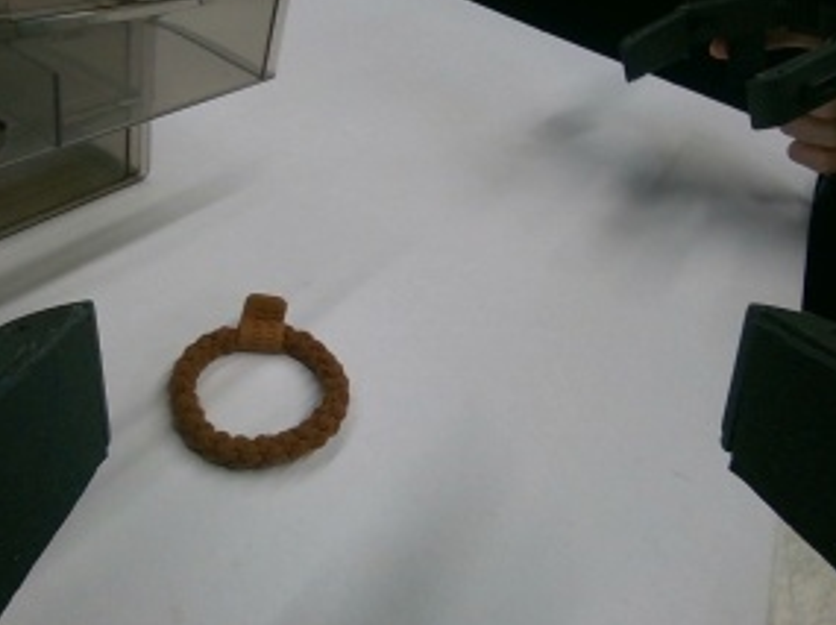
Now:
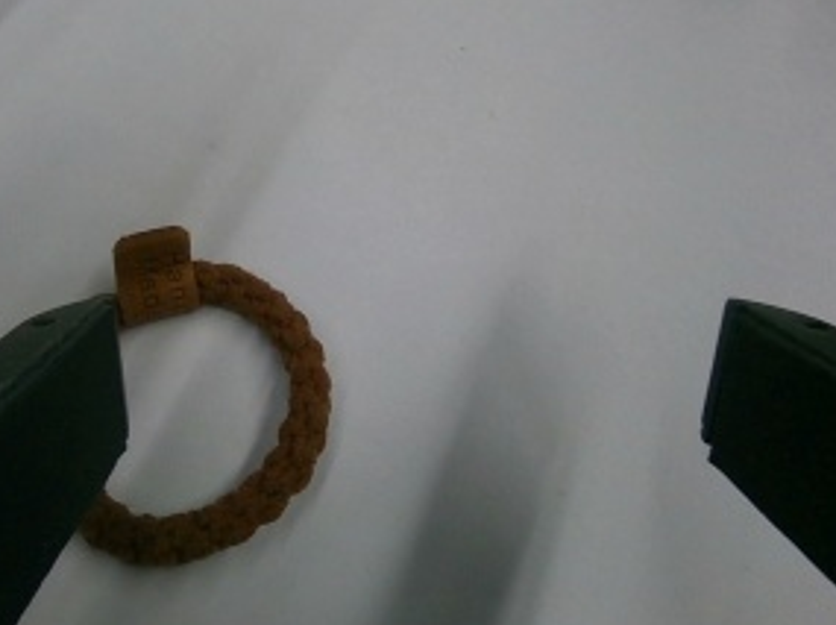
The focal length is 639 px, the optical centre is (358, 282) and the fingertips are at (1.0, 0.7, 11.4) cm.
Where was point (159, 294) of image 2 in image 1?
[261, 333]
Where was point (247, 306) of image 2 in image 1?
[310, 353]
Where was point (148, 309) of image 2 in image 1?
[253, 340]
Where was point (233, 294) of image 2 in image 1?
[302, 345]
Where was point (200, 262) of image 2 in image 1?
[288, 326]
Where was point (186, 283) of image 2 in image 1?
[277, 331]
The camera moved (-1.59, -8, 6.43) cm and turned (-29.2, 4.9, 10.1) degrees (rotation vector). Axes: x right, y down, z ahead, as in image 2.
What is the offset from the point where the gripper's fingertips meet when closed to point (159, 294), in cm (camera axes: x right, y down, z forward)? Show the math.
Match in image 1: (261, 333)
Lens distortion: small
With the camera's turn undone = (261, 333) rotated by (29.2, -4.9, -10.1) degrees = (172, 13)
Parallax in y = 13 - 294 = -281 px
Pixels from centre = 13 - 282 = -269 px
Depth = (focal length × move down - pixels from centre × move ahead) / parallax = (639 × (-8) - (-269) × 6.43) / (-281) = (-5112 - (-1729.67)) / (-281) = -3382.33 / (-281) = 12.0 cm
Right of the camera = (x - centre x) × depth / focal length = (159 - 358) × 12.0 / 639 = -3.7 cm
Down from the camera = (y - centre y) × depth / focal length = (294 - 282) × 12.0 / 639 = 0.2 cm
Offset = (right, down, depth) - fingertips = (-3.7, 0.2, 12.0) - (1.0, 0.7, 11.4) = (-4.7, -0.5, 0.6) cm
Is that point where the fingertips would close? maybe
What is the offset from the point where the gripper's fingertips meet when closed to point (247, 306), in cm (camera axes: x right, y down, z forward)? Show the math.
Match in image 1: (310, 353)
Lens distortion: small
With the camera's turn undone = (310, 353) rotated by (29.2, -4.9, -10.1) degrees = (231, 27)
Parallax in y = 27 - 306 = -279 px
Pixels from centre = 27 - 282 = -255 px
Depth = (focal length × move down - pixels from centre × move ahead) / parallax = (639 × (-8) - (-255) × 6.43) / (-279) = (-5112 - (-1639.65)) / (-279) = -3472.35 / (-279) = 12.4 cm
Right of the camera = (x - centre x) × depth / focal length = (247 - 358) × 12.4 / 639 = -2.2 cm
Down from the camera = (y - centre y) × depth / focal length = (306 - 282) × 12.4 / 639 = 0.5 cm
Offset = (right, down, depth) - fingertips = (-2.2, 0.5, 12.4) - (1.0, 0.7, 11.4) = (-3.2, -0.2, 1.0) cm
Is that point where the fingertips would close? maybe
